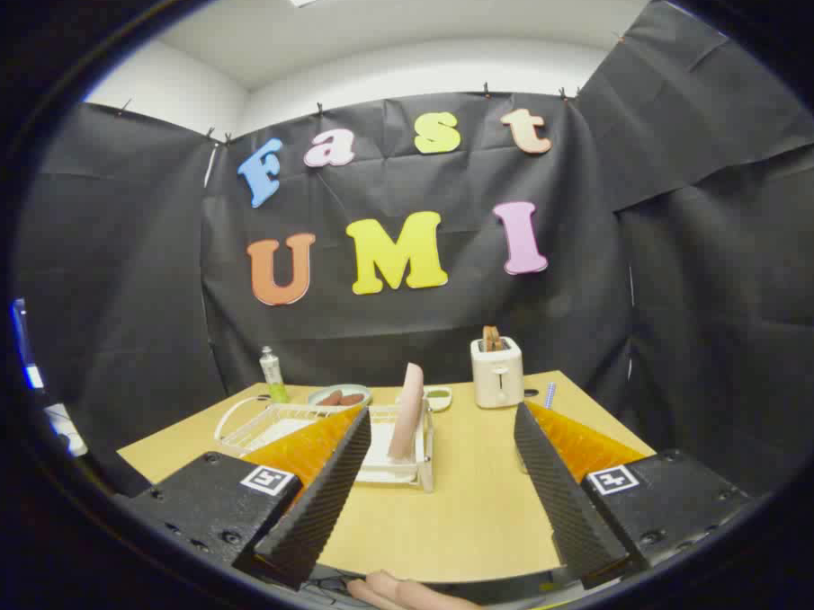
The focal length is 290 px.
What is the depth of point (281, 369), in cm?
100.3
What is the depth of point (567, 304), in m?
1.028
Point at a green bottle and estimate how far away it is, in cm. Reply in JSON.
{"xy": [272, 374], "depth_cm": 72.9}
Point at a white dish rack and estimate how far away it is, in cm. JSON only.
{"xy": [399, 465], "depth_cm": 36.0}
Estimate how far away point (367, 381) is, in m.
1.015
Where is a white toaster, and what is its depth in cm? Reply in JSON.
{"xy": [496, 371], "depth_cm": 68.9}
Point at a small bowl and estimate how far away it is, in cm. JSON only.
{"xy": [438, 399], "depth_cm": 75.8}
